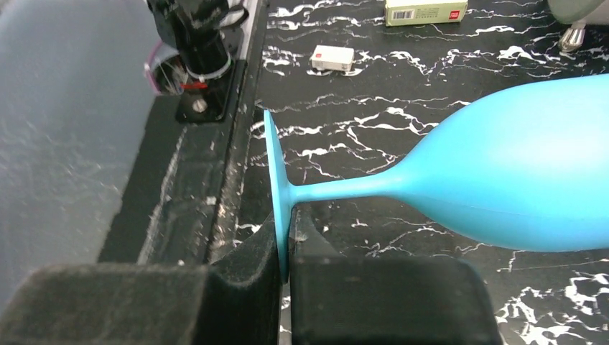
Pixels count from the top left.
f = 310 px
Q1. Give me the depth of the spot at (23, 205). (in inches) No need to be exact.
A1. Its depth is about 15 inches.

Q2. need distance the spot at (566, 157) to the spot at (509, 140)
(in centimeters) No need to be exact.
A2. They're about 2 centimeters apart.

